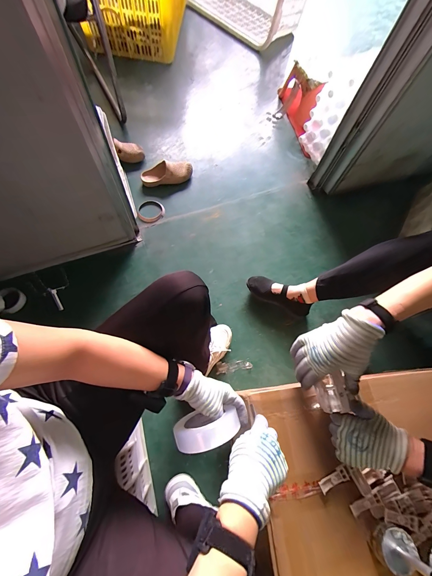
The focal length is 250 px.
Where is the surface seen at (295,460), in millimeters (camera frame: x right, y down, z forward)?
(157, 338, 489)

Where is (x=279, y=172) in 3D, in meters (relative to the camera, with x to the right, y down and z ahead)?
(0.312, -0.568, 1.227)

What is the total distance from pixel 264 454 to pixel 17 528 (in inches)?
12.05

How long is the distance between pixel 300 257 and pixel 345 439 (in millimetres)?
717

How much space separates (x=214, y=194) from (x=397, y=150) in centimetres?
76.0

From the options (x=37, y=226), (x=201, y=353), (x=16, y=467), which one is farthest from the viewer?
(x=37, y=226)

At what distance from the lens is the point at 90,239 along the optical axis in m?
0.95

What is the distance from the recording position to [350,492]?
478 mm

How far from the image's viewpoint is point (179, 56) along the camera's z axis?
145.6 centimetres

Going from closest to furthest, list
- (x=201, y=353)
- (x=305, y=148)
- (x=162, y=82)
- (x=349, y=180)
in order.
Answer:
1. (x=201, y=353)
2. (x=349, y=180)
3. (x=305, y=148)
4. (x=162, y=82)

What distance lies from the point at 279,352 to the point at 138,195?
3.072 ft

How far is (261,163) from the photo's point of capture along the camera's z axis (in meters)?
1.23

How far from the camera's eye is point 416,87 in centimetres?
73.1

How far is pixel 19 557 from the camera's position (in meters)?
0.23

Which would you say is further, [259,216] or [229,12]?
[229,12]

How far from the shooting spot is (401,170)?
1.15m

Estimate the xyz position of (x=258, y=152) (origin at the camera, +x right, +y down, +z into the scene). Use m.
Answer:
(0.213, -0.681, 1.250)

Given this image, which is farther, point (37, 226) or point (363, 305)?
point (37, 226)

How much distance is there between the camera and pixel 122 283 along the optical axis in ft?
3.30

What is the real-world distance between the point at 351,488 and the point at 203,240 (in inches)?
34.86

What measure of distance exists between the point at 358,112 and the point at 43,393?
1.17 meters

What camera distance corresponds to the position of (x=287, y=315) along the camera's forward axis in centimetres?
91.4

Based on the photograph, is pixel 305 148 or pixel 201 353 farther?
pixel 305 148
